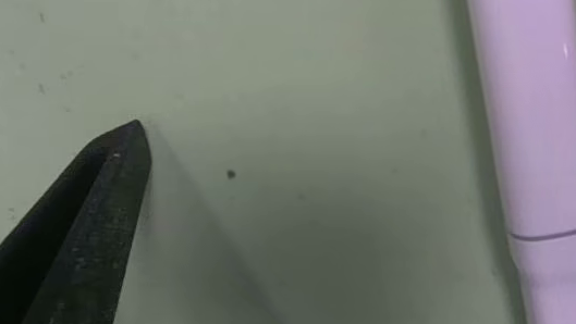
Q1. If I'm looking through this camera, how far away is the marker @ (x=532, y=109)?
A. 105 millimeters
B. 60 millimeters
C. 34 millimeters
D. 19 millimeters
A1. A

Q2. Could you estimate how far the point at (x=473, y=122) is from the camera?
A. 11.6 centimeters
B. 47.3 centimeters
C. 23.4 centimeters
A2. A

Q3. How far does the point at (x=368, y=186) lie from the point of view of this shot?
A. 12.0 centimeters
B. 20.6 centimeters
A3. A

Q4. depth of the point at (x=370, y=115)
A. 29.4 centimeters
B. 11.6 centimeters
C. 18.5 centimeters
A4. B

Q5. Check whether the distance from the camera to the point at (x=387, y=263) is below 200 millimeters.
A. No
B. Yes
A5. B

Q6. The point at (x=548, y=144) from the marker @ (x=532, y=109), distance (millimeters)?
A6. 6 millimeters

